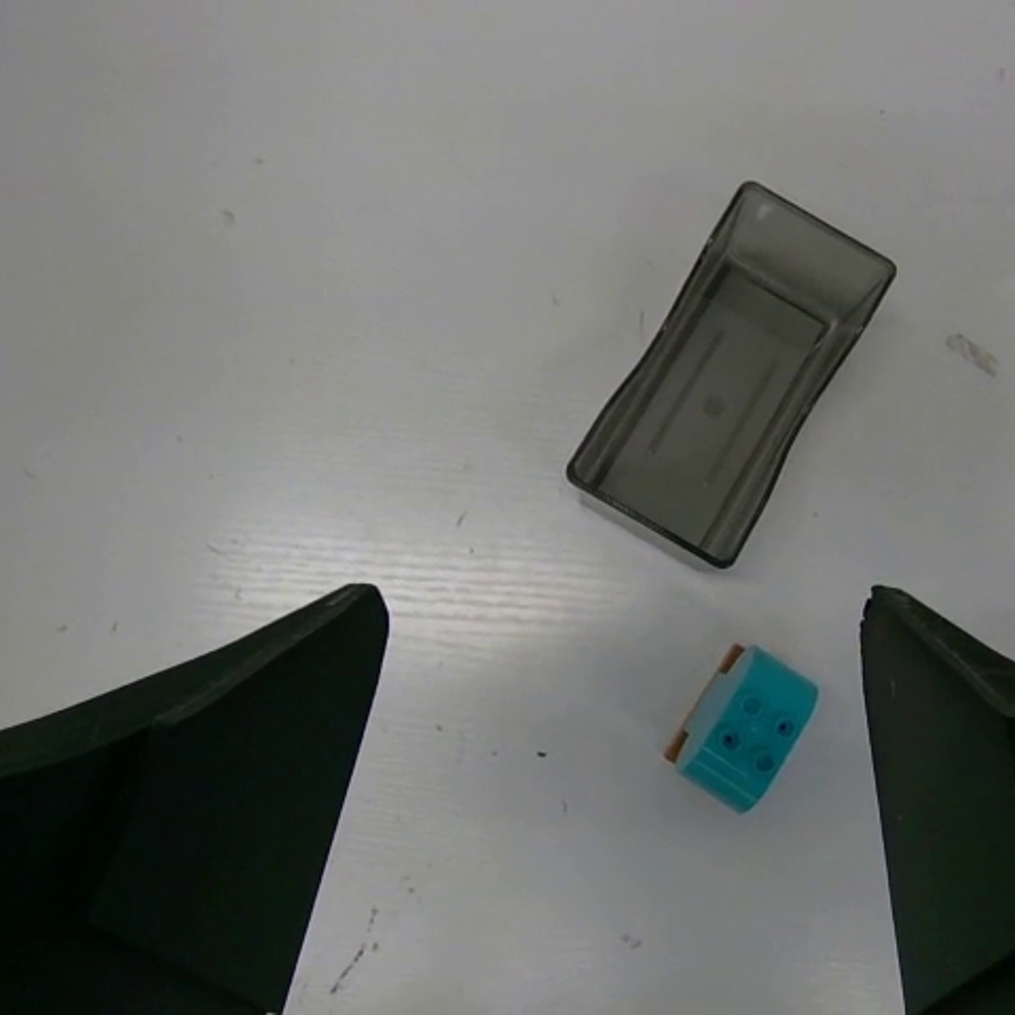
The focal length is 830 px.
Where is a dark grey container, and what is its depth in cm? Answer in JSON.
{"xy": [734, 375], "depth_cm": 42.2}
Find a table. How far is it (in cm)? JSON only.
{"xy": [278, 318], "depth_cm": 41.0}
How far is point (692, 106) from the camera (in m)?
0.443
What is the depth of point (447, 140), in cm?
43.0
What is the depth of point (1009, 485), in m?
0.424
